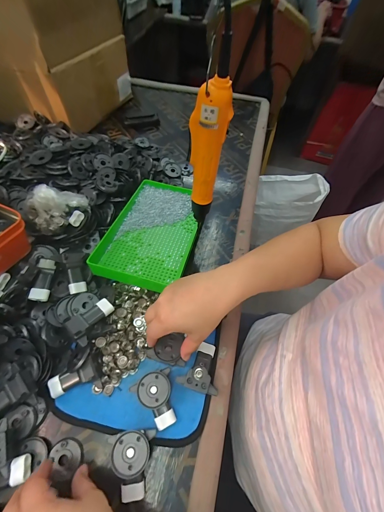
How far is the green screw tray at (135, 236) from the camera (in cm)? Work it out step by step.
Edges: (159, 182), (129, 285)
Physical span ≈ 19.7 cm
Span in the image = √((159 - 129)² + (285 - 182)²) = 107 px
Focal length ≈ 240 px
Depth = focal length × physical span / span in the image = 240 × 19.7 / 107 = 44.2 cm
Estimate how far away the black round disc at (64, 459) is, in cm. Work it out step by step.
Edges: (65, 437), (65, 481)
Physical span ≈ 5.3 cm
Span in the image = 481 - 437 = 44 px
Depth = focal length × physical span / span in the image = 240 × 5.3 / 44 = 28.9 cm
